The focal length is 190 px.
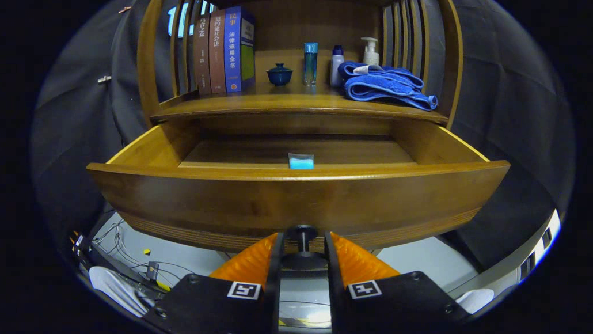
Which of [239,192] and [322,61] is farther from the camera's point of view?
[322,61]

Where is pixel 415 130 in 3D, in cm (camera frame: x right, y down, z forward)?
(24.5, -8.4, 32.7)

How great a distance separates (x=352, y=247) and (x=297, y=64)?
576mm

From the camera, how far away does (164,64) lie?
0.693 m

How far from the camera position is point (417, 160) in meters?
0.328

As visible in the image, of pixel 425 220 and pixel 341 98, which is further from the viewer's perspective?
pixel 341 98

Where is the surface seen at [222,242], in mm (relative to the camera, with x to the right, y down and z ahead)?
(-71, 83, 157)

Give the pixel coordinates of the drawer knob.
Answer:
(301, 234)

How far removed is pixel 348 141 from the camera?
40.8cm

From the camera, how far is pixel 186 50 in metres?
0.295

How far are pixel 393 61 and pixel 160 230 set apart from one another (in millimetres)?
641

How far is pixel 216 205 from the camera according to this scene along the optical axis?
5.35 inches

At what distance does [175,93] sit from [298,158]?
31.5cm

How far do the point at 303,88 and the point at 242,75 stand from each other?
15.6 cm

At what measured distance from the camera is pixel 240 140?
42.2cm

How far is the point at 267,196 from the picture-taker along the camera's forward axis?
129 millimetres

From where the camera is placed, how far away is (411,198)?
132mm

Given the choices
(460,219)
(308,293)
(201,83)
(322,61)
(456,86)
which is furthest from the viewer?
(322,61)
